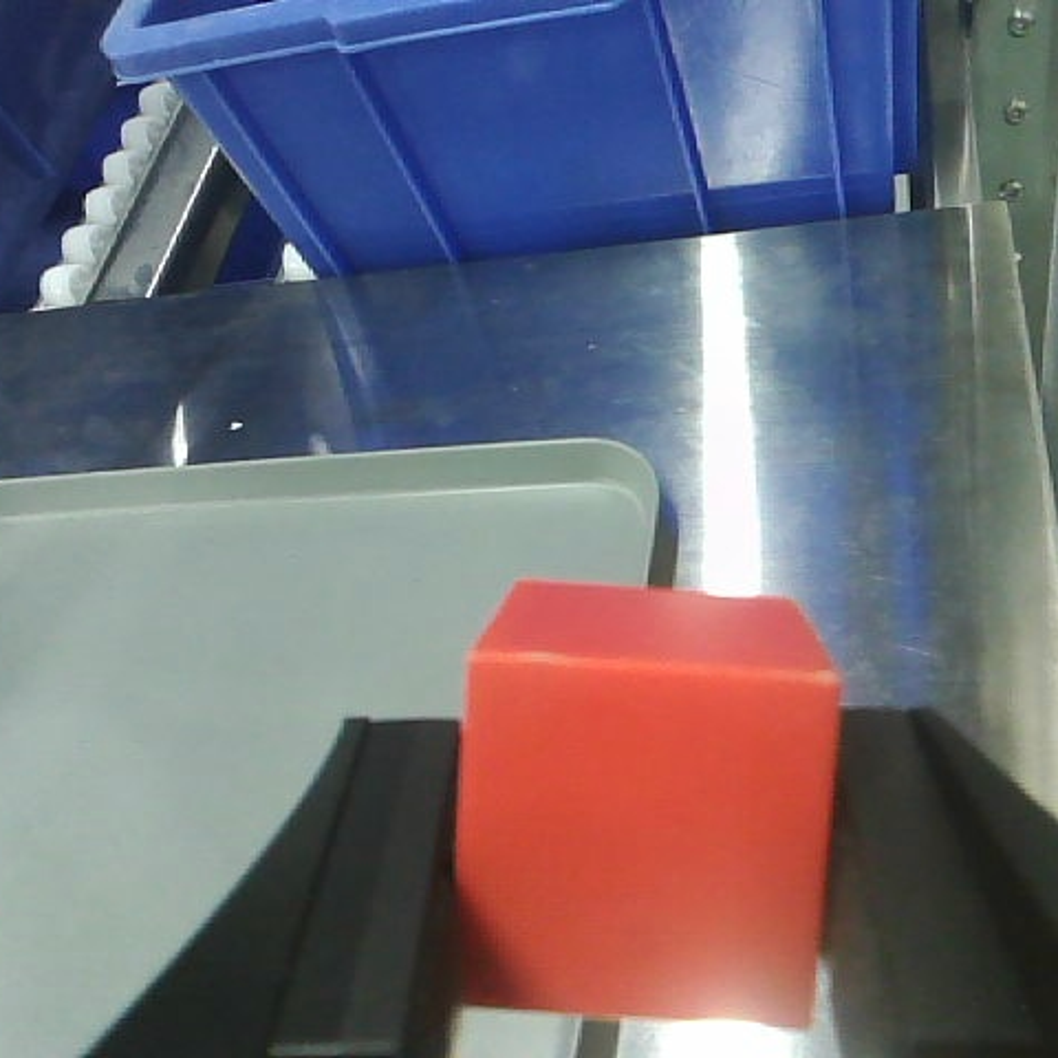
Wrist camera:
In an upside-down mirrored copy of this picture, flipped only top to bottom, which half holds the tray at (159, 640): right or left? Left.
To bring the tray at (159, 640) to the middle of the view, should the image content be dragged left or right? Right.
